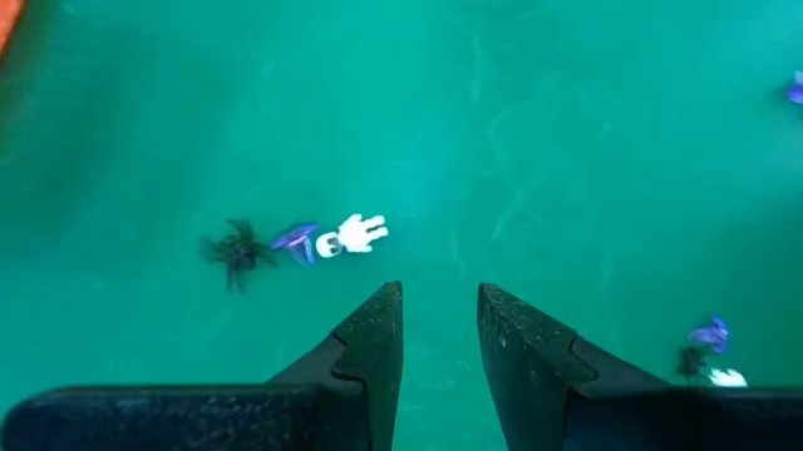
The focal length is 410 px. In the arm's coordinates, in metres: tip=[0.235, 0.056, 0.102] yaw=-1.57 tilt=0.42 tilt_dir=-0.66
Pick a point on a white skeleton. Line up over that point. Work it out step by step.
White skeleton: at (360, 231)
Going straight down, the gripper lands at: (371, 261)
Gap right in the picture ≈ -0.007 m
Gap up in the picture ≈ 0.016 m
Picture right, in the arm's axes = (cos(yaw), sin(yaw)) = (cos(-1.57), sin(-1.57)) = (0.001, -1.000)
Picture up, in the arm's axes = (-sin(yaw), cos(yaw)) = (1.000, 0.001)
Move = gap right × picture right + gap up × picture up = -0.007 × (0.001, -1.000) + 0.016 × (1.000, 0.001) = (0.016, 0.007) m
Goal = tip + move = (0.235, 0.056) + (0.016, 0.007) = (0.251, 0.063) m
Length of the move = √(0.016² + 0.007²) = 0.017 m
Lined up already (within 0.02 m)? 0.017 < 0.02, so yes
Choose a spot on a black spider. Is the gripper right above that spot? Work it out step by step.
Black spider: at (239, 249)
Going straight down, the gripper lands at: (371, 261)
Gap right in the picture ≈ -0.064 m
Gap up in the picture ≈ 0.007 m
Picture right, in the arm's axes = (cos(yaw), sin(yaw)) = (cos(-1.57), sin(-1.57)) = (0.001, -1.000)
Picture up, in the arm's axes = (-sin(yaw), cos(yaw)) = (1.000, 0.001)
Move = gap right × picture right + gap up × picture up = -0.064 × (0.001, -1.000) + 0.007 × (1.000, 0.001) = (0.007, 0.064) m
Goal = tip + move = (0.235, 0.056) + (0.007, 0.064) = (0.242, 0.120) m
Length of the move = √(0.007² + 0.064²) = 0.064 m
Lined up (within 0.02 m)? 0.064 ≥ 0.02, so no
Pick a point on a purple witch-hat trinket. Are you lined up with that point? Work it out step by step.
Purple witch-hat trinket: at (294, 239)
Going straight down, the gripper lands at: (371, 261)
Gap right in the picture ≈ -0.039 m
Gap up in the picture ≈ 0.012 m
Picture right, in the arm's axes = (cos(yaw), sin(yaw)) = (cos(-1.57), sin(-1.57)) = (0.001, -1.000)
Picture up, in the arm's axes = (-sin(yaw), cos(yaw)) = (1.000, 0.001)
Move = gap right × picture right + gap up × picture up = -0.039 × (0.001, -1.000) + 0.012 × (1.000, 0.001) = (0.012, 0.039) m
Goal = tip + move = (0.235, 0.056) + (0.012, 0.039) = (0.247, 0.095) m
Length of the move = √(0.012² + 0.039²) = 0.041 m
Lined up (within 0.02 m)? 0.041 ≥ 0.02, so no
